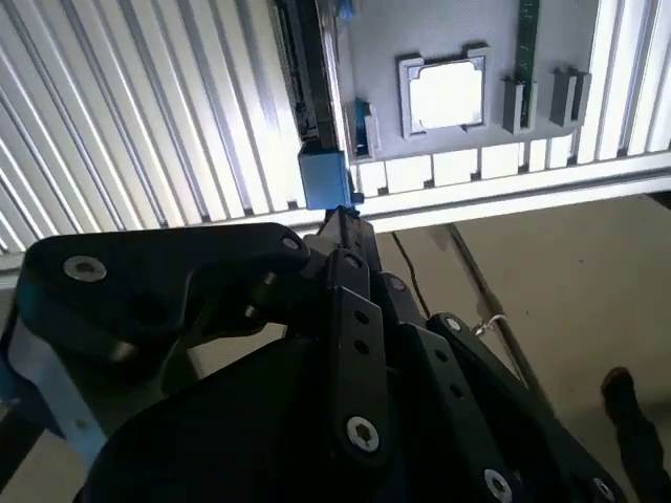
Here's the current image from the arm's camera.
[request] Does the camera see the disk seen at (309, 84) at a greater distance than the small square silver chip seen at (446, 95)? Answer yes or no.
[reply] no
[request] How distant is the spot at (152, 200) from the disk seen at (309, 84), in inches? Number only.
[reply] 10.2
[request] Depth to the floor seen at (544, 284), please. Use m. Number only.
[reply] 1.306
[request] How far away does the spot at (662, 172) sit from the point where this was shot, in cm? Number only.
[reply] 34.7
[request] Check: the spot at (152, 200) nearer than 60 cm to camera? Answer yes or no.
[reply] yes
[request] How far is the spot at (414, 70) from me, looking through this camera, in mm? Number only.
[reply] 293
